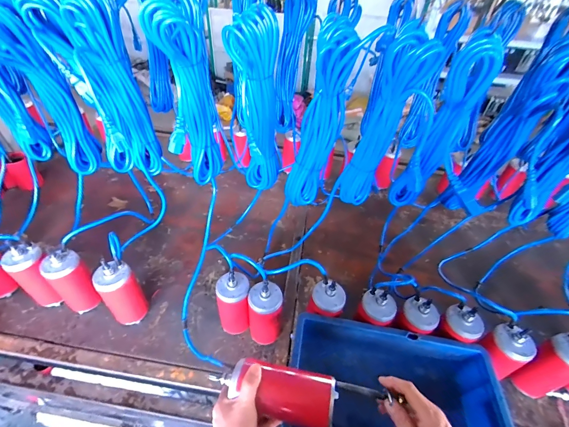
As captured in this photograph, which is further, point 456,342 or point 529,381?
point 529,381

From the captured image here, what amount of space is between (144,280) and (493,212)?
1.229 meters

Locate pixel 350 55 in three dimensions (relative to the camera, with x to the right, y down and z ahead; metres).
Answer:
(0.095, -0.226, 0.410)

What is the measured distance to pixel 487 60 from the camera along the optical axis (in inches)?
15.26

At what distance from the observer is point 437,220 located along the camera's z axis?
1110 millimetres

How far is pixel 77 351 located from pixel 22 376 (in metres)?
0.104

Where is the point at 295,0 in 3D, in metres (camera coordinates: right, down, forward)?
(0.026, -0.501, 0.672)

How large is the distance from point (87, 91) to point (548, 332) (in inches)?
46.81

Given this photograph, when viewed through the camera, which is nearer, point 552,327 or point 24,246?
point 24,246

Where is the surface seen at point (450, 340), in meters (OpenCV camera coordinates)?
(0.350, 0.268, 0.600)

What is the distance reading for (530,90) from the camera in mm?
443

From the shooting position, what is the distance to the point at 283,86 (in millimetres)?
804

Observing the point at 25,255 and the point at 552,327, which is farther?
the point at 552,327

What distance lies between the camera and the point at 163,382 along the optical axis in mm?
630

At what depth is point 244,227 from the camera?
0.973m

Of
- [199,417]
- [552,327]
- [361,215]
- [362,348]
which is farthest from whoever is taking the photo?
[361,215]

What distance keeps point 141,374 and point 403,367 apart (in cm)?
59.3

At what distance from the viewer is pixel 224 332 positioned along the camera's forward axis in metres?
0.716

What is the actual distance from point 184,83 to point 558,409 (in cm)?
104.2

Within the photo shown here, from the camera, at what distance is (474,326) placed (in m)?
0.594

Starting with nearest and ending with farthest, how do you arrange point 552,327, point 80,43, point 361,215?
point 80,43, point 552,327, point 361,215

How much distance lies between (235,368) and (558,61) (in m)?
0.669

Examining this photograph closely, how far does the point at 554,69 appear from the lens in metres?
0.397
